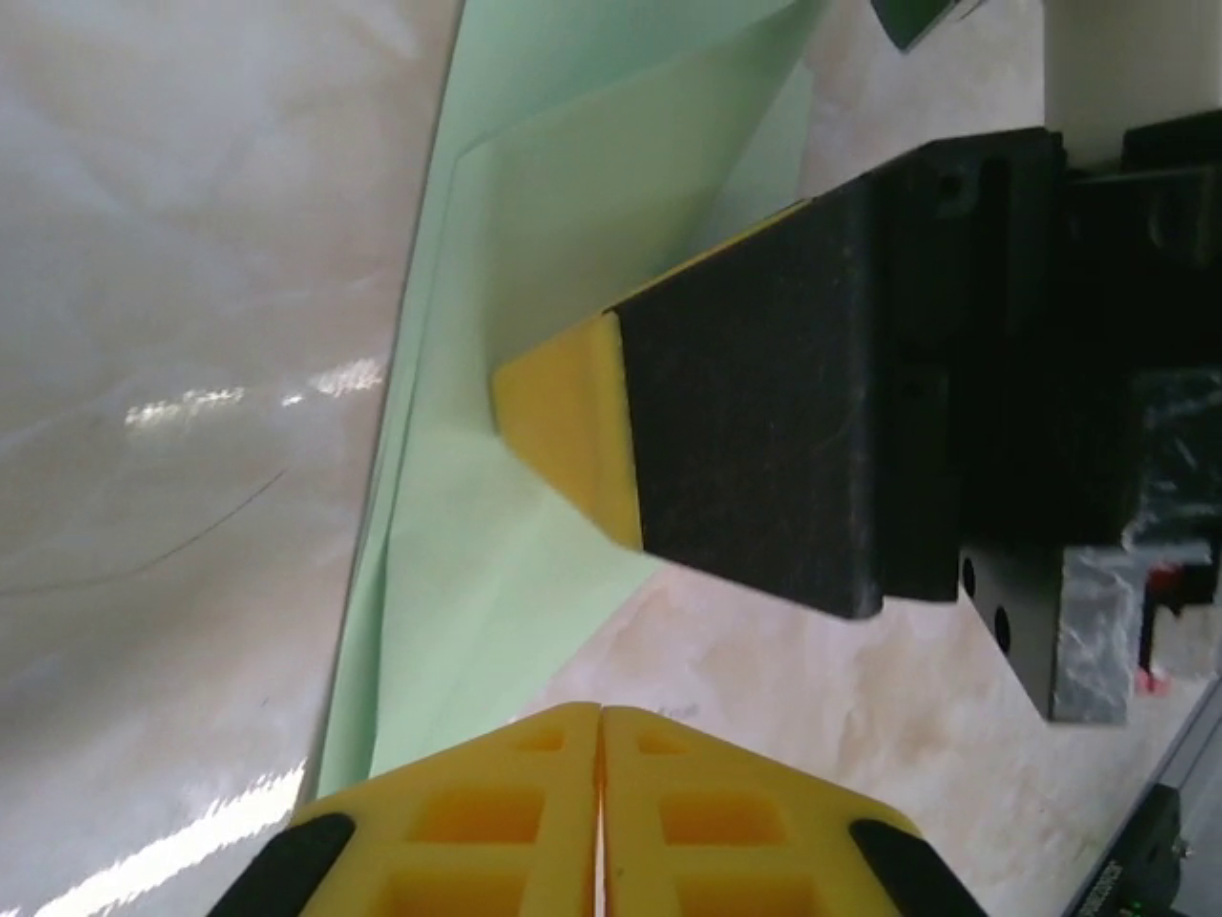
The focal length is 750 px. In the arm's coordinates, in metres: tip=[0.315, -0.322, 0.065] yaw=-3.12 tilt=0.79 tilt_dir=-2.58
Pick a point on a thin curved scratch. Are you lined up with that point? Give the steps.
Thin curved scratch: at (125, 574)
Going straight down, the gripper lands at: (419, 644)
Gap right in the picture ≈ -0.044 m
Gap up in the picture ≈ 0.018 m
Picture right, in the arm's axes = (cos(yaw), sin(yaw)) = (cos(-3.12), sin(-3.12)) = (-1.000, -0.022)
Picture up, in the arm's axes = (-sin(yaw), cos(yaw)) = (0.022, -1.000)
Move = gap right × picture right + gap up × picture up = -0.044 × (-1.000, -0.022) + 0.018 × (0.022, -1.000) = (0.044, -0.017) m
New position = tip + move = (0.315, -0.322) + (0.044, -0.017) = (0.359, -0.339) m
Distance to move = √(0.044² + (-0.017)²) = 0.047 m
Lined up (within 0.02 m)? 0.047 ≥ 0.02, so no
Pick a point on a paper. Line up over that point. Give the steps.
Paper: at (600, 132)
Going straight down, the gripper lands at: (419, 644)
Gap right in the picture ≈ 0.038 m
Gap up in the picture ≈ 0.094 m
Picture right, in the arm's axes = (cos(yaw), sin(yaw)) = (cos(-3.12), sin(-3.12)) = (-1.000, -0.022)
Picture up, in the arm's axes = (-sin(yaw), cos(yaw)) = (0.022, -1.000)
Move = gap right × picture right + gap up × picture up = 0.038 × (-1.000, -0.022) + 0.094 × (0.022, -1.000) = (-0.036, -0.095) m
New position = tip + move = (0.315, -0.322) + (-0.036, -0.095) = (0.279, -0.417) m
Distance to move = √((-0.036)² + (-0.095)²) = 0.102 m
Lined up to begin with (within 0.02 m)? 0.102 ≥ 0.02, so no
